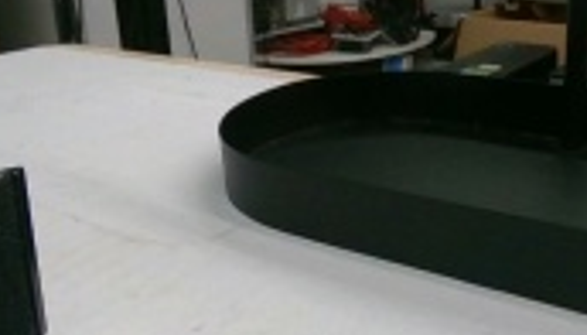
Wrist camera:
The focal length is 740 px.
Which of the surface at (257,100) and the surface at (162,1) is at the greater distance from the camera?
Given the surface at (257,100) and the surface at (162,1), the farther one from the lens is the surface at (162,1).

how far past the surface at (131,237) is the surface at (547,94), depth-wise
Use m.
The additional distance from the camera to the surface at (547,94), beyond the surface at (131,237), is 0.07 m.

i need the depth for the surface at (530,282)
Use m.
The range from the camera to the surface at (530,282) is 0.24 m.

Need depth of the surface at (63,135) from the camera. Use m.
The range from the camera to the surface at (63,135) is 0.46 m.

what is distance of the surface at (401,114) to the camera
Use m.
The surface at (401,114) lies at roughly 0.43 m from the camera.

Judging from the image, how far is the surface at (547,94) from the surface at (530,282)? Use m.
Straight-line distance, the surface at (547,94) to the surface at (530,282): 0.17 m.

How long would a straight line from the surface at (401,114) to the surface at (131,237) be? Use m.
Between the surface at (401,114) and the surface at (131,237), the distance is 0.19 m.

